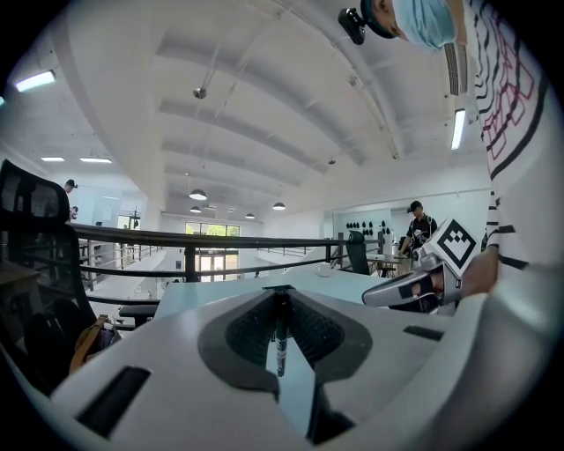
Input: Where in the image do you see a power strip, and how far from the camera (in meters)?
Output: I can't spot any power strip.
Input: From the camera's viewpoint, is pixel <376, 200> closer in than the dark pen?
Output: no
